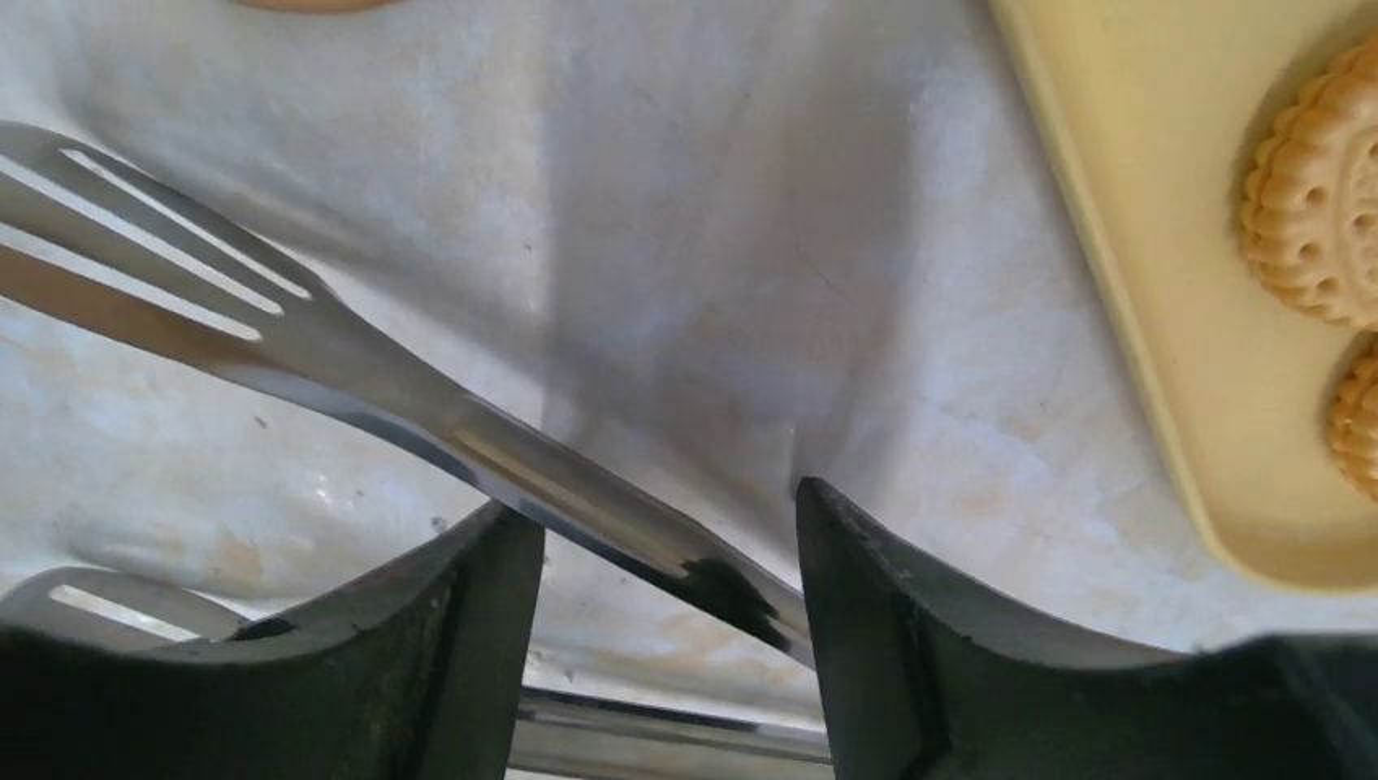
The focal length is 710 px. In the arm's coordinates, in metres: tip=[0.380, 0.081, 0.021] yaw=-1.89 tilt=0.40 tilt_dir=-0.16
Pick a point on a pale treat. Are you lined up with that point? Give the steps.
Pale treat: pixel (1308, 215)
Where the gripper would land: (670, 491)
Offset right in the image ≈ 0.096 m
Offset up in the image ≈ 0.064 m
Image right, in the arm's axes = (cos(yaw), sin(yaw)) = (cos(-1.89), sin(-1.89)) = (-0.314, -0.949)
Image up, in the arm's axes = (-sin(yaw), cos(yaw)) = (0.949, -0.314)
Move = offset right · image right + offset up · image up = 0.096 · (-0.314, -0.949) + 0.064 · (0.949, -0.314) = (0.031, -0.111) m
Goal = tip + move = (0.380, 0.081) + (0.031, -0.111) = (0.411, -0.030) m
Distance to move = √(0.031² + (-0.111)²) = 0.115 m
Lined up (within 0.02 m)? 0.115 ≥ 0.02, so no
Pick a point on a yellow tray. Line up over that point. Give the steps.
Yellow tray: pixel (1164, 80)
Where the gripper would land: (670, 491)
Offset right in the image ≈ 0.074 m
Offset up in the image ≈ 0.081 m
Image right, in the arm's axes = (cos(yaw), sin(yaw)) = (cos(-1.89), sin(-1.89)) = (-0.314, -0.949)
Image up, in the arm's axes = (-sin(yaw), cos(yaw)) = (0.949, -0.314)
Move = offset right · image right + offset up · image up = 0.074 · (-0.314, -0.949) + 0.081 · (0.949, -0.314) = (0.054, -0.096) m
Goal = tip + move = (0.380, 0.081) + (0.054, -0.096) = (0.434, -0.015) m
Distance to move = √(0.054² + (-0.096)²) = 0.110 m
Already lined up (within 0.02 m)? 0.110 ≥ 0.02, so no
